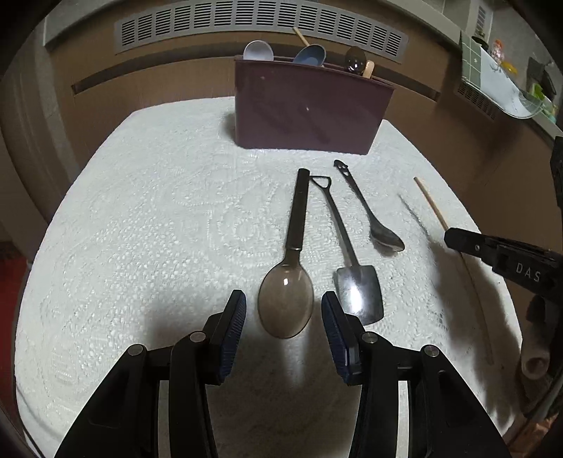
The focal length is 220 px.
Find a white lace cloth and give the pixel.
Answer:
(158, 218)

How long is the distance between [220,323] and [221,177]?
6.04 inches

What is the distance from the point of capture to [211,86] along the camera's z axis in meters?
0.331

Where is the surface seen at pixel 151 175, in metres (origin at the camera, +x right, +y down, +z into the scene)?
(-0.137, -0.065, 0.190)

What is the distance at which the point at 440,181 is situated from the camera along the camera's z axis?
26.7 centimetres

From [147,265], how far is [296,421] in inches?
5.45

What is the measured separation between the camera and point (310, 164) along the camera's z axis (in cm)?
22.9

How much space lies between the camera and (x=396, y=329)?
12.5 centimetres

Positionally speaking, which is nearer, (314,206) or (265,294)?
(265,294)

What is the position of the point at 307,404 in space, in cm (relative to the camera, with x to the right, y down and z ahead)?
(1.4, 9.2, 9.3)

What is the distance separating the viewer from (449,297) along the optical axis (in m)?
0.144

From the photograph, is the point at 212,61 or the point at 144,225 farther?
the point at 212,61

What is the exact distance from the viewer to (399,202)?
0.694 feet

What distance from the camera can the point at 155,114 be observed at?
294 mm

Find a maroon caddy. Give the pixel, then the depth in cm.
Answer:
(310, 109), 20.5 cm

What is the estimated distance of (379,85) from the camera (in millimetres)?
182

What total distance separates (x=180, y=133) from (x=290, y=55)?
0.268 m

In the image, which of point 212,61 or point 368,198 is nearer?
point 368,198

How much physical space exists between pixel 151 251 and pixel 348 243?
151 mm
